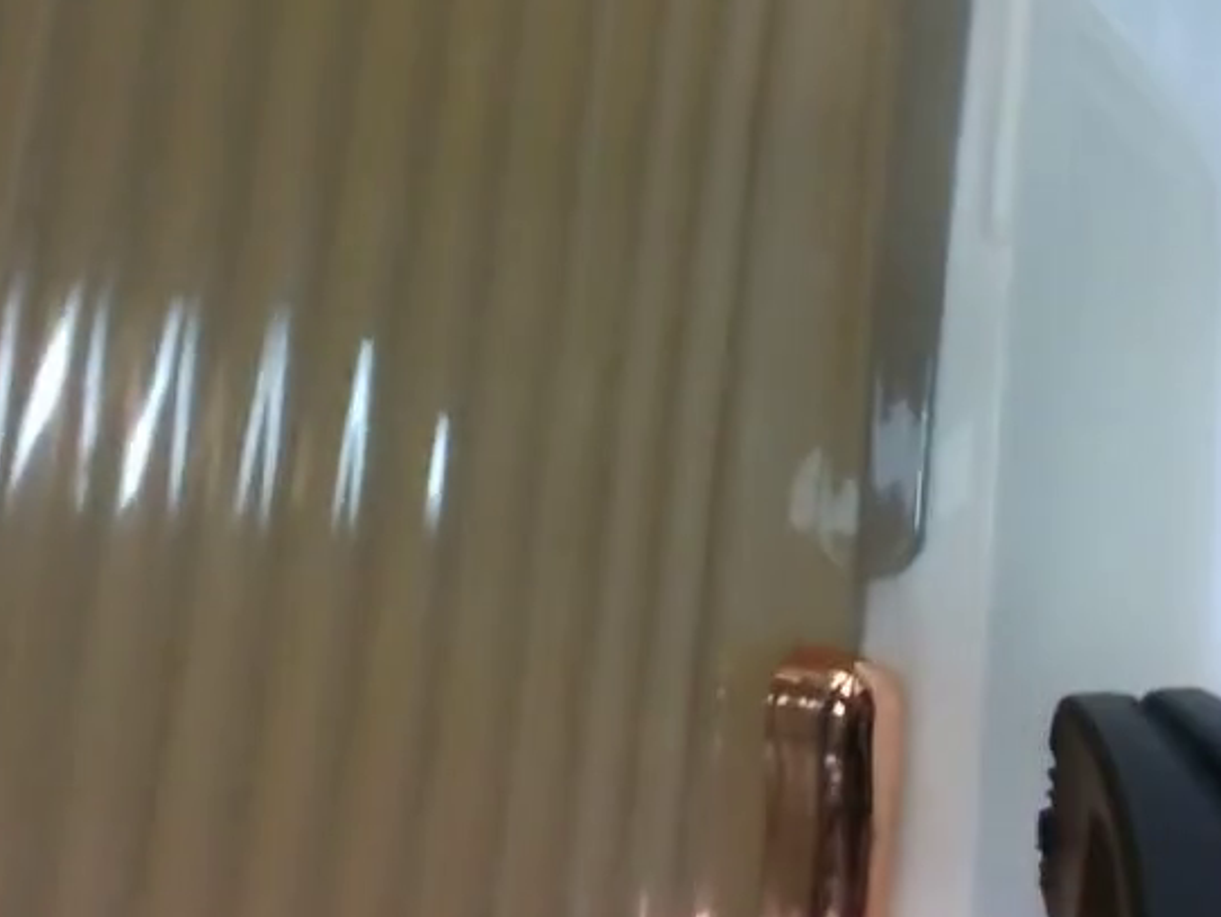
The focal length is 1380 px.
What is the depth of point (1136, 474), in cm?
25.7
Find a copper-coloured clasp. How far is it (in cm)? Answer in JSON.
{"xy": [827, 796], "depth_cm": 16.2}
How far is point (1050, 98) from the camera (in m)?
0.28
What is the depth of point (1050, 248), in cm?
26.4
